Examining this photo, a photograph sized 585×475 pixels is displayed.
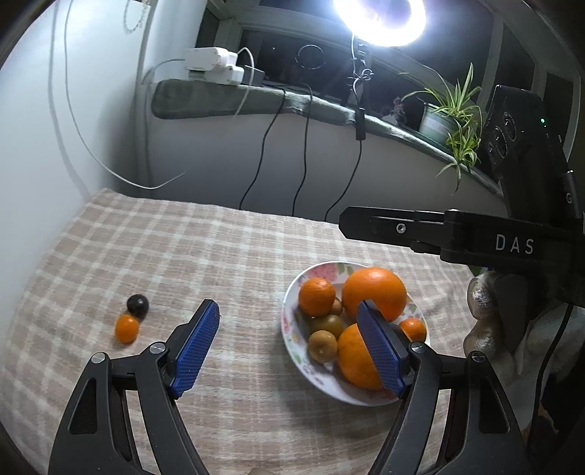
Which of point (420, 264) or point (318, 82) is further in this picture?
point (318, 82)

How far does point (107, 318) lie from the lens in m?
0.171

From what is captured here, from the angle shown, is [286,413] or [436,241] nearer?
[436,241]

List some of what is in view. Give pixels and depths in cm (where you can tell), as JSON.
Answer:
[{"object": "potted plant", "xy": [449, 117]}, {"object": "white power strip", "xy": [214, 65], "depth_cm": 29.9}, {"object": "ring light", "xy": [380, 18]}, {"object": "small orange fruit", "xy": [125, 329], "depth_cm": 16.0}, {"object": "mandarin", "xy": [317, 295], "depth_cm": 20.6}, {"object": "checked cloth", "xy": [204, 256], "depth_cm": 27.6}]

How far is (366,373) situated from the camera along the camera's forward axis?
0.152 m

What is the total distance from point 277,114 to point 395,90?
1.012m

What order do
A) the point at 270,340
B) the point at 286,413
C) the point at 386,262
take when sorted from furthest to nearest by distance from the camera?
the point at 386,262 > the point at 270,340 > the point at 286,413

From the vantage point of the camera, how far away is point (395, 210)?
0.107 m

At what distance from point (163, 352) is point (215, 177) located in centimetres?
46.3

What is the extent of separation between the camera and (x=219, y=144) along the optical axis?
42.6 cm

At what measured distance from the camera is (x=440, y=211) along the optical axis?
54.9cm

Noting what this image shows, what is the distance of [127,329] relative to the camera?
0.529 feet

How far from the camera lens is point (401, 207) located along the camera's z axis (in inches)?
21.24

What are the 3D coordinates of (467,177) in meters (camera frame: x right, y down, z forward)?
(0.516, -0.191, 0.476)

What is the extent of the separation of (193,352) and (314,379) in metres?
0.121

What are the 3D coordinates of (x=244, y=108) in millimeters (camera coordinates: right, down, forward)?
(-86, -266, 380)

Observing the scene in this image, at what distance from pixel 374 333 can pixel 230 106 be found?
0.446 meters

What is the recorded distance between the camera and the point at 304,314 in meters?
0.224
